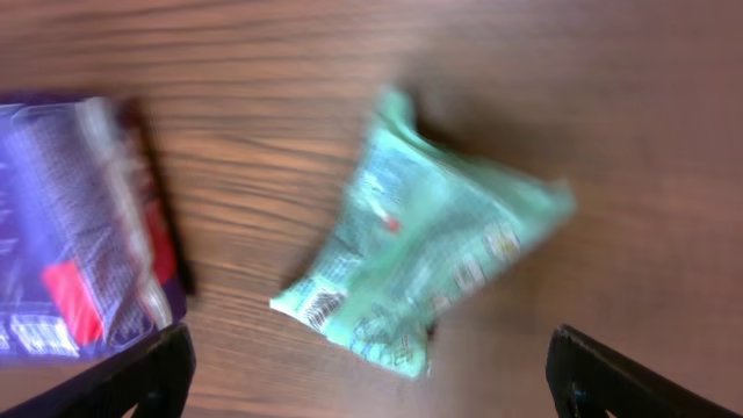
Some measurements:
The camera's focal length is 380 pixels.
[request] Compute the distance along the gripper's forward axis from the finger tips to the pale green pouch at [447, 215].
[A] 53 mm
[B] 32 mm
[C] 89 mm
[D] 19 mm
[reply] [A] 53 mm
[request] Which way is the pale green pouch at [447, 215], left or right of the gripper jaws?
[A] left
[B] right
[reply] [B] right
